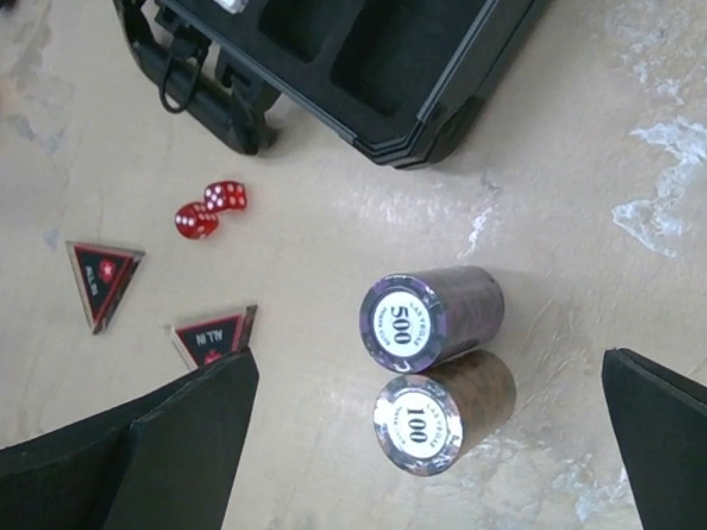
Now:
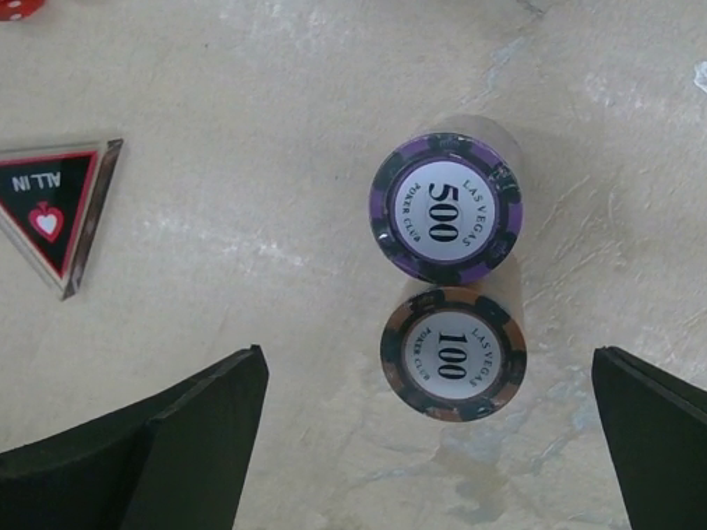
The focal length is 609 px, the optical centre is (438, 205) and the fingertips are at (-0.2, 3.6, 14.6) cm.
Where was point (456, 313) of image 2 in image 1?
[415, 393]
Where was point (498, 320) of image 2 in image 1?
[441, 396]
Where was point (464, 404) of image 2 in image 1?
[429, 461]
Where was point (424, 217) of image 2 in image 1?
[390, 329]
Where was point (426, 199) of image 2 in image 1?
[390, 317]
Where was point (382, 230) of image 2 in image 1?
[367, 339]
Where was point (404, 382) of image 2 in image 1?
[390, 446]
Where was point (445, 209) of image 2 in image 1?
[401, 322]
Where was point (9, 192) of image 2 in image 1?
[194, 345]
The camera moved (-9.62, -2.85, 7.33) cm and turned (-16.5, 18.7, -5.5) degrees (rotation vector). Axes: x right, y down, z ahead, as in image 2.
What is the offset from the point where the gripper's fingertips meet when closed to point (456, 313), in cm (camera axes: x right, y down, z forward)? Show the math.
In image 1: (415, 393)
Lens distortion: small
Without the rotation = (415, 393) rotated by (16.5, -18.7, 5.5) degrees = (200, 204)
Disparity in x = 200 - 456 = -256 px
Pixels from centre = 200 - 438 = -238 px
Depth = (focal length * move right - pixels from centre * move ahead) / disparity = (609 * (-9.62) - (-238) * 7.33) / (-256) = (-5858.58 - (-1744.54)) / (-256) = -4114.04 / (-256) = 16.1 cm
Right of the camera = (x - centre x) * depth / focal length = (456 - 438) * 16.1 / 609 = 0.5 cm
Down from the camera = (y - centre y) * depth / focal length = (313 - 205) * 16.1 / 609 = 2.9 cm
From the fingertips = (right, down, depth) - fingertips = (0.5, 2.9, 16.1) - (-0.2, 3.6, 14.6) = (0.7, -0.7, 1.5) cm
Between the fingers? no
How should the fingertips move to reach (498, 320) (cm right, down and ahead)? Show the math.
In image 1: (441, 396)
Lens distortion: small
Without the rotation = (441, 396) rotated by (16.5, -18.7, 5.5) degrees = (228, 209)
Disparity in x = 228 - 498 = -270 px
Pixels from centre = 228 - 438 = -210 px
Depth = (focal length * move right - pixels from centre * move ahead) / disparity = (609 * (-9.62) - (-210) * 7.33) / (-270) = (-5858.58 - (-1539.3)) / (-270) = -4319.28 / (-270) = 16.0 cm
Right of the camera = (x - centre x) * depth / focal length = (498 - 438) * 16.0 / 609 = 1.6 cm
Down from the camera = (y - centre y) * depth / focal length = (320 - 205) * 16.0 / 609 = 3.0 cm
From the fingertips = (right, down, depth) - fingertips = (1.6, 3.0, 16.0) - (-0.2, 3.6, 14.6) = (1.8, -0.6, 1.4) cm
Between the fingers? maybe
